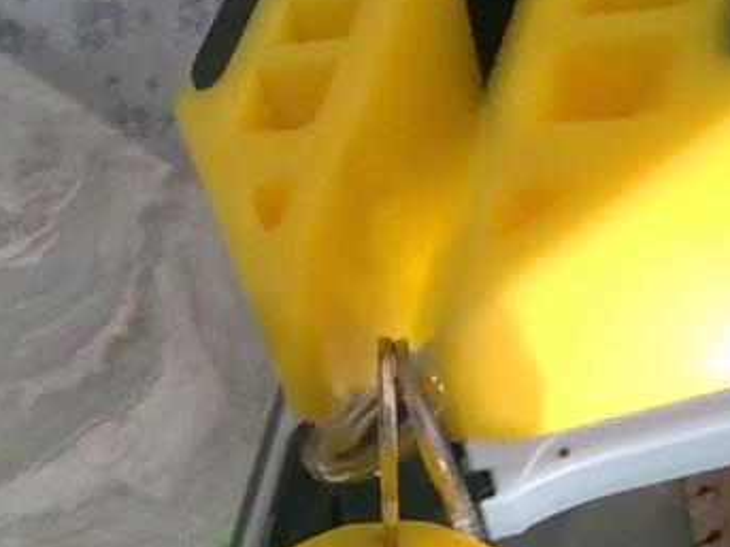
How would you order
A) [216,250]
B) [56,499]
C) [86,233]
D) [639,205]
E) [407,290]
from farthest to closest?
1. [216,250]
2. [86,233]
3. [56,499]
4. [407,290]
5. [639,205]

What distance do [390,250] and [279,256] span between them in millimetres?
18

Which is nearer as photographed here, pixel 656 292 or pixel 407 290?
pixel 656 292

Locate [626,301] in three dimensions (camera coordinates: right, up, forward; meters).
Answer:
(0.022, -0.002, 0.069)

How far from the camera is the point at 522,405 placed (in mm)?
71

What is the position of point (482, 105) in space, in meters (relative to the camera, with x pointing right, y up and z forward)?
(0.016, 0.024, 0.117)

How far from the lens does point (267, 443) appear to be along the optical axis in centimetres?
53.1

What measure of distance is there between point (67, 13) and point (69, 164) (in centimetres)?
14.7

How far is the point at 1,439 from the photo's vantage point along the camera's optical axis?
42.5cm

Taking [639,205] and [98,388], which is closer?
[639,205]

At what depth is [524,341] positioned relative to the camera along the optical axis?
6.8cm

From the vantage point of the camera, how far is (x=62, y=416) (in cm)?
45.3

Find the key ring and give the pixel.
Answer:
[441,484]

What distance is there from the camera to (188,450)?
491mm

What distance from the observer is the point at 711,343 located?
7.4cm

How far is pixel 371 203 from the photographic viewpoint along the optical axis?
0.281 ft

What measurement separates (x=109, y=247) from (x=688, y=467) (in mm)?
374
